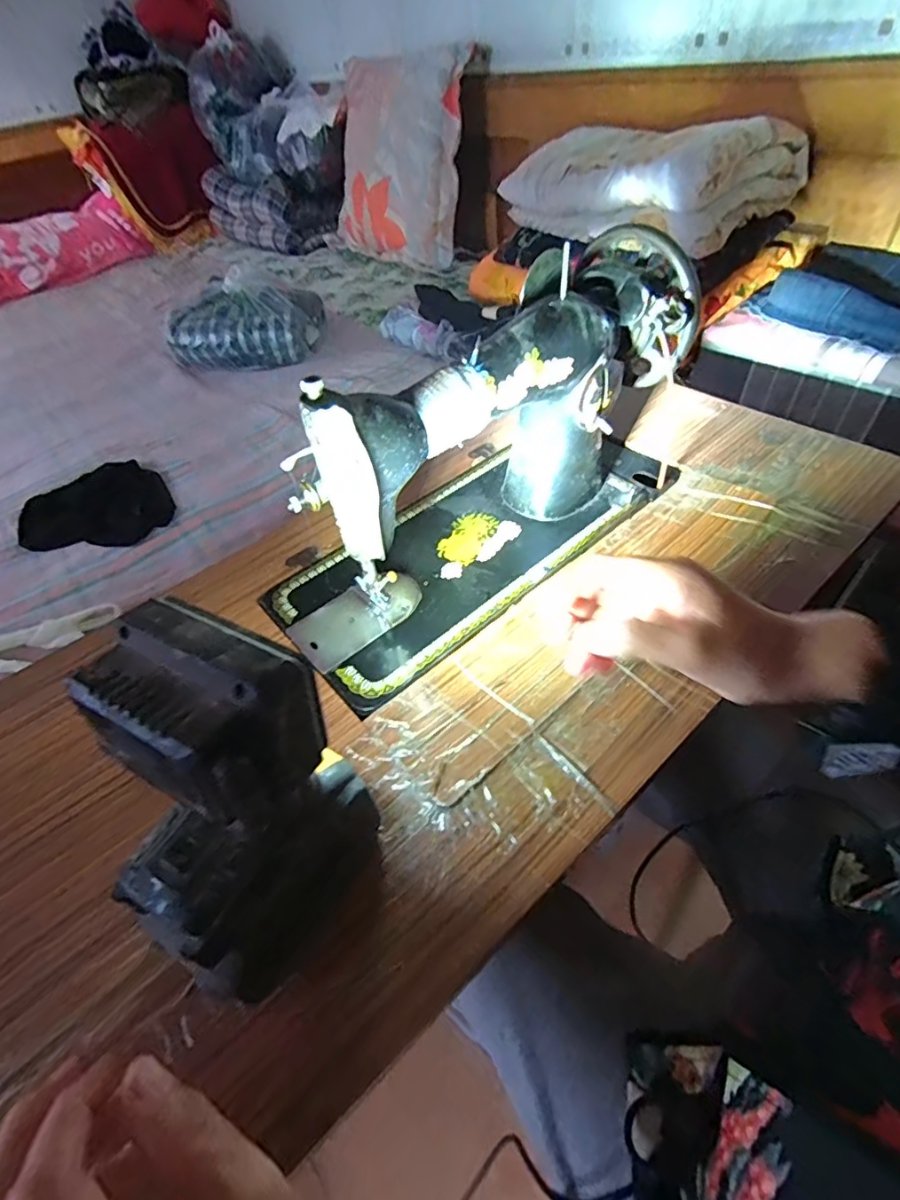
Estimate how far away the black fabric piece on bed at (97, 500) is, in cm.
82.4
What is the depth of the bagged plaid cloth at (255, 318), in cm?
114.6
